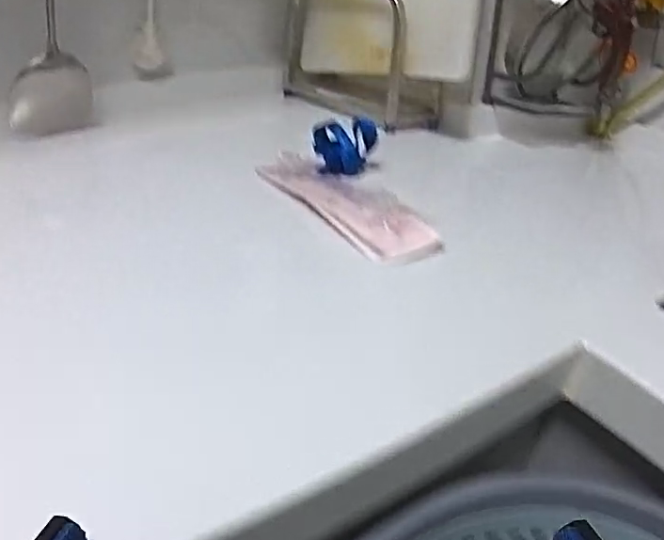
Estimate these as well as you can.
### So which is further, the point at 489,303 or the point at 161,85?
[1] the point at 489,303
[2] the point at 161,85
2

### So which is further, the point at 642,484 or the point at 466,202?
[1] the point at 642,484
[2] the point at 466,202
2

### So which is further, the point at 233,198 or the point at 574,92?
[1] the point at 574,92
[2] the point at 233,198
1

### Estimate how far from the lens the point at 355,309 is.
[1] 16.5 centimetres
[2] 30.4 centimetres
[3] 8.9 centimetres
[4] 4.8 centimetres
2

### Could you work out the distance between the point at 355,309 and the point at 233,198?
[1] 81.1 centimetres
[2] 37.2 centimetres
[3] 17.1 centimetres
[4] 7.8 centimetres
3

